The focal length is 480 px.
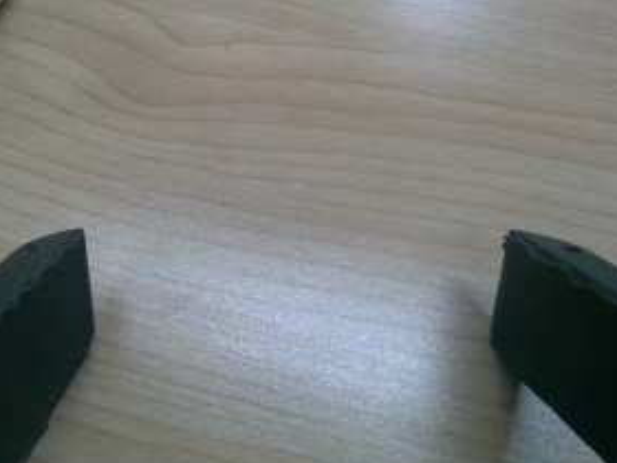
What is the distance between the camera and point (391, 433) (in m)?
0.097

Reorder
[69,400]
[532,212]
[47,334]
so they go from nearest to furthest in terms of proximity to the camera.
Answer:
[47,334] < [69,400] < [532,212]

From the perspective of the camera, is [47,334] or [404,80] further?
[404,80]

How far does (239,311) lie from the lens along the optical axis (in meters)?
0.104

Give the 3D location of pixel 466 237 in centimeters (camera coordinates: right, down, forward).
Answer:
(3.7, 0.1, 11.9)

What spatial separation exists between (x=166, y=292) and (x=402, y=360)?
53 mm

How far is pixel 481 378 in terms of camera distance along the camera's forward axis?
0.104 m

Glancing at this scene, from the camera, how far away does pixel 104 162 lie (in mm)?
117

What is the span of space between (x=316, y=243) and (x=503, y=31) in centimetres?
9.5

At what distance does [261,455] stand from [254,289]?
34 mm

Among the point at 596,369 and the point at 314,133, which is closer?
the point at 596,369

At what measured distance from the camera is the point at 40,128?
0.120 metres

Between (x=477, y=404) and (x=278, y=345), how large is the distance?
42 mm

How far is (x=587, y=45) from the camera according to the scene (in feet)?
0.506

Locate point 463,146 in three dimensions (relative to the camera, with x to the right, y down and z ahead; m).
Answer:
(0.040, -0.022, 0.131)

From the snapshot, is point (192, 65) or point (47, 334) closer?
point (47, 334)

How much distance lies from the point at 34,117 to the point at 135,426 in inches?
3.36

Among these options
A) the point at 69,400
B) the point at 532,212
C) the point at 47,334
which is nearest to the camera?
the point at 47,334

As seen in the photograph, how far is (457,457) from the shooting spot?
96 millimetres

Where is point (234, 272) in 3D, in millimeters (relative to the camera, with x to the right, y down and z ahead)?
(-17, 9, 108)

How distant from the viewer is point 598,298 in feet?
0.237

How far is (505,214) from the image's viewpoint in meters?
0.123

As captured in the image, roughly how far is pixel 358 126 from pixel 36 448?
0.346ft
